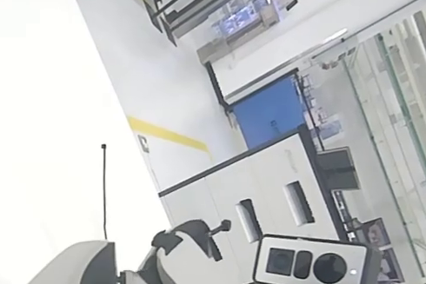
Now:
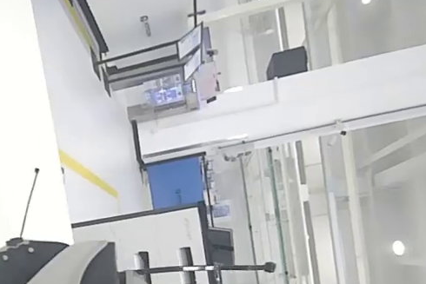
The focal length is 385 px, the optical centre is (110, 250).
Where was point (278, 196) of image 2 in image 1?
[403, 90]
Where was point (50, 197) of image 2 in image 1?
[127, 171]
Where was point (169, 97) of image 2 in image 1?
[241, 21]
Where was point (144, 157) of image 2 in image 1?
[227, 98]
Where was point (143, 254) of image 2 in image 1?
[245, 203]
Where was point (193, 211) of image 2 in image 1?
[294, 139]
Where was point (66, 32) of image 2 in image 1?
out of view
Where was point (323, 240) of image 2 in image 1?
out of view
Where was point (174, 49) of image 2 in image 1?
out of view
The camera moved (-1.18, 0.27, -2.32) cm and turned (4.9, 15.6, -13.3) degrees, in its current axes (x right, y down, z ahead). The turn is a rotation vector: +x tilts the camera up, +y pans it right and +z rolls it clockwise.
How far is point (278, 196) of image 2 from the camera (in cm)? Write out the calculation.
In image 1: (403, 90)
Lens distortion: small
Corrected for the turn = (403, 90) rotated by (-4.9, -15.6, 13.3) degrees = (279, 196)
Parallax in x = 279 - 278 = 1 px, too small to triangulate
Depth by eye ~ 413.6 cm
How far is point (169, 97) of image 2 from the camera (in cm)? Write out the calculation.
In image 1: (241, 21)
Lens distortion: small
Corrected for the turn = (241, 21) rotated by (-4.9, -15.6, 13.3) degrees = (169, 97)
Parallax in x = 169 - 169 = 0 px, too small to triangulate
Depth by eye ~ 321.4 cm
